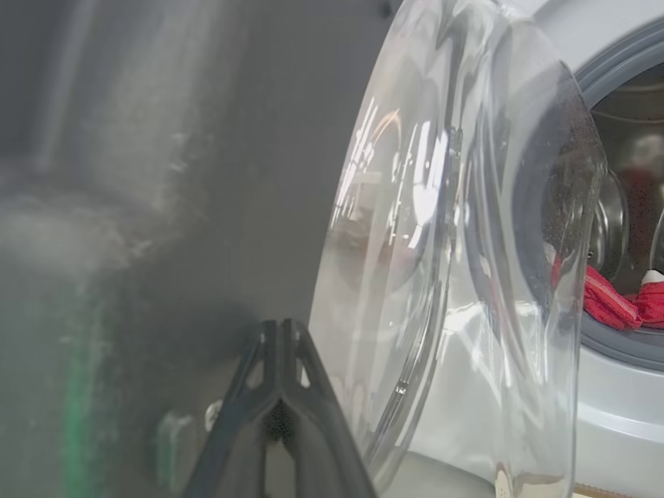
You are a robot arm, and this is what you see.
Depth of the spot at pixel <616, 143> from the viewer? Answer in a sentence.
The distance from the camera to the spot at pixel <616, 143> is 659 mm.

Depth of the spot at pixel <617, 364> from the viewer? Answer in a sentence.
The distance from the camera to the spot at pixel <617, 364> is 474 mm.

Depth of the spot at pixel <661, 327> from the viewer? Answer in a sentence.
The distance from the camera to the spot at pixel <661, 327> is 487 mm.

Depth of the spot at pixel <625, 14> from the viewer? Answer in a sentence.
The distance from the camera to the spot at pixel <625, 14> is 370 mm.

Depth of the spot at pixel <643, 253> from the viewer? Answer in a sentence.
The distance from the camera to the spot at pixel <643, 253> is 677 mm.

Depth of the spot at pixel <641, 6> from the viewer? Answer in a sentence.
The distance from the camera to the spot at pixel <641, 6> is 363 mm.

